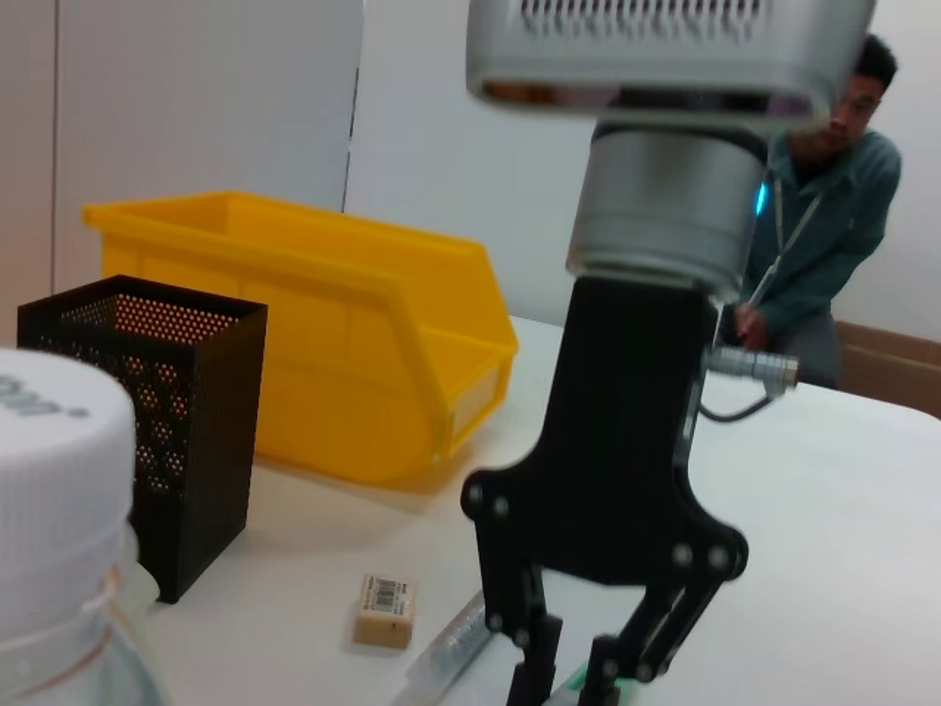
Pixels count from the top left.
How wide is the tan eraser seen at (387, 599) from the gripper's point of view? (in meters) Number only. 0.022
